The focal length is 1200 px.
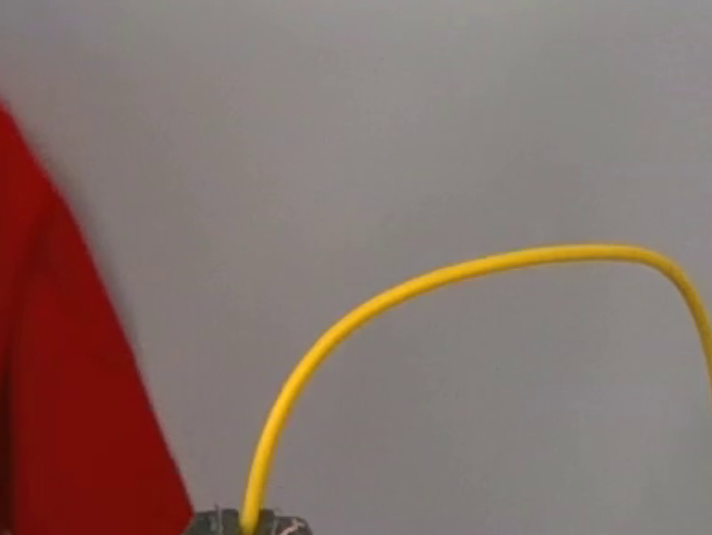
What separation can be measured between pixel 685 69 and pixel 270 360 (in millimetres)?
178

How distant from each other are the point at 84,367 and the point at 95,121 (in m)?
0.091

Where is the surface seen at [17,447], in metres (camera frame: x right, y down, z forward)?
(-0.126, 0.066, 0.429)

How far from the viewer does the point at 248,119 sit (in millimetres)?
399

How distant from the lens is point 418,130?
1.278ft

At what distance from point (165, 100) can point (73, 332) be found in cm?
9.1

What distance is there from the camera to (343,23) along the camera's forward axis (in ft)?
1.236

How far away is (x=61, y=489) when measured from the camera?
0.447 meters

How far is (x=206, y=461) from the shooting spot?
0.481 meters

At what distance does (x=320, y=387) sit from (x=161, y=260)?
7.7 centimetres

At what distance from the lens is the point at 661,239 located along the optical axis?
39.2cm

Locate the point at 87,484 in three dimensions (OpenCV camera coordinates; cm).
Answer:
(-10.5, 8.4, 45.2)

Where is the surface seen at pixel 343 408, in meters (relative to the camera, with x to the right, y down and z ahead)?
(-0.006, 0.054, 0.455)

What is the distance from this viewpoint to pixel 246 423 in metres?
0.467

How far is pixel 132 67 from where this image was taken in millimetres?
397

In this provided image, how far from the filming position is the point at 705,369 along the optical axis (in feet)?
1.357
